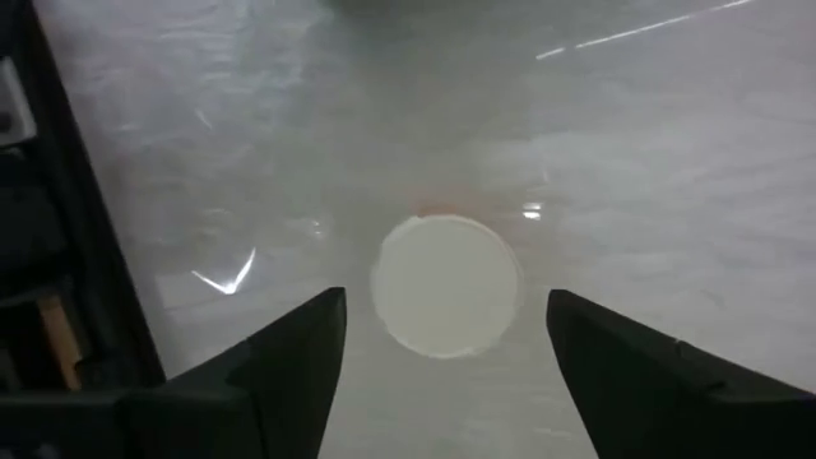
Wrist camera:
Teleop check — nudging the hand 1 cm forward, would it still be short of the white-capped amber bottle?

yes

